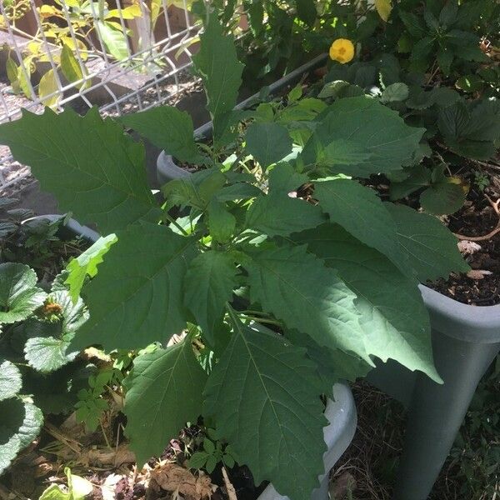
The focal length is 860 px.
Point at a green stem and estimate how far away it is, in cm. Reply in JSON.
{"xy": [262, 320], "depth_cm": 111.6}
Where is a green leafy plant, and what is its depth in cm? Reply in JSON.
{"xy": [71, 490], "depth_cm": 106.8}
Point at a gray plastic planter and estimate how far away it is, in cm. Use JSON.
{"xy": [205, 129], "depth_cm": 156.7}
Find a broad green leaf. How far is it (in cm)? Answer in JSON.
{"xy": [379, 297], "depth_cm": 100.1}
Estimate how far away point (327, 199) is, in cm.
99.6
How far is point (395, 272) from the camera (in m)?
1.016
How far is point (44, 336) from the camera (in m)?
1.157
